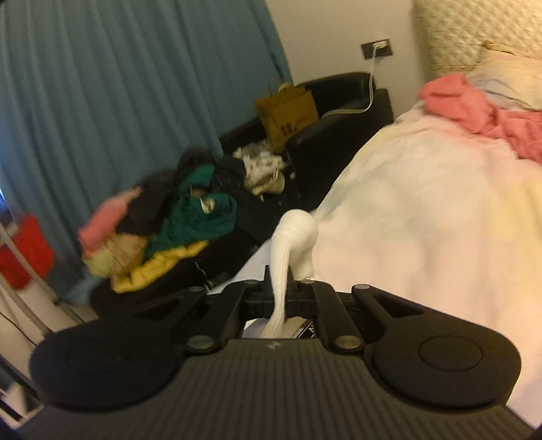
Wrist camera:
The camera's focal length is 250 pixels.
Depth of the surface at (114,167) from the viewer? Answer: About 102 cm
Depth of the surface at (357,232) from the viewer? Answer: About 28 cm
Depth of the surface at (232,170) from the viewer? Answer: About 91 cm
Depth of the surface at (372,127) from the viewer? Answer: About 89 cm
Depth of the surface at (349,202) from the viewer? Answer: About 33 cm
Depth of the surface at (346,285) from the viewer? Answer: About 23 cm
